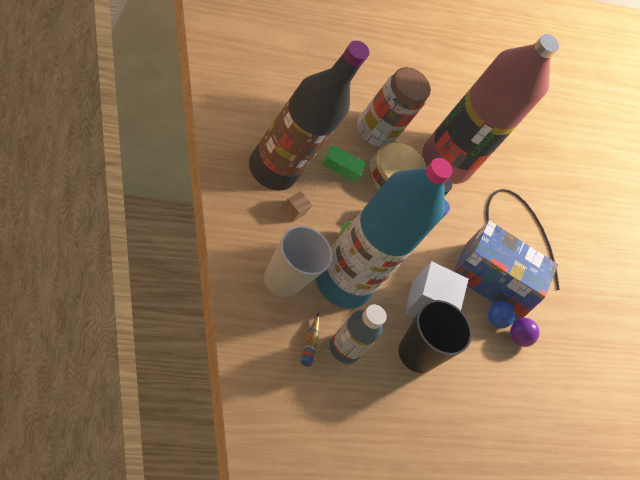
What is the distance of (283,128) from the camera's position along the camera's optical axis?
2.413 metres

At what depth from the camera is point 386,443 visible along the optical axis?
2373 mm

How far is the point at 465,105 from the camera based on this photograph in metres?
2.548

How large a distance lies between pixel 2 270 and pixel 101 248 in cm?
48.2

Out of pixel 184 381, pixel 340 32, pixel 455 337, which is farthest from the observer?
pixel 184 381

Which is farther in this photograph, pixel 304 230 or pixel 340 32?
pixel 340 32

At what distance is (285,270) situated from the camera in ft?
7.742

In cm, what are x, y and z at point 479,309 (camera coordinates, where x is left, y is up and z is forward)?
(-23.3, -10.2, 255.4)

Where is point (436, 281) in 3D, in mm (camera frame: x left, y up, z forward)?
(-164, -59, 2468)

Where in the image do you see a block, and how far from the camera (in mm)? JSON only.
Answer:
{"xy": [296, 206], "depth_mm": 2476}

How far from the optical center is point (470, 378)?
8.152 feet

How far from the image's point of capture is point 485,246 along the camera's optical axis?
2.519m

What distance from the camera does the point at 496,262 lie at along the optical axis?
2.513 meters

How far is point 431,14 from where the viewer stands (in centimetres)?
281.5

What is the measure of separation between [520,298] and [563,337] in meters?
0.106

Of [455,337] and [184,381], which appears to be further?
[184,381]

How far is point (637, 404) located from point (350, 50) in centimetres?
71.8

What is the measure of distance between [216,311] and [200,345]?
0.908m
